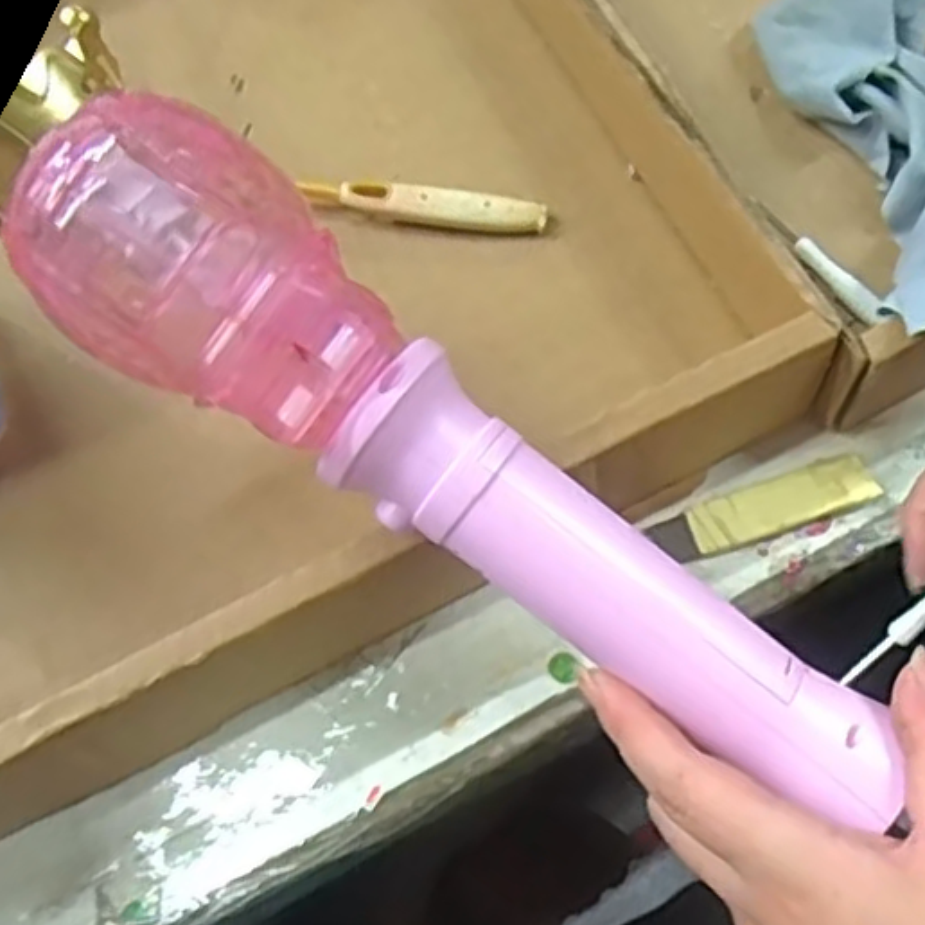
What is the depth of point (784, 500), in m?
0.37
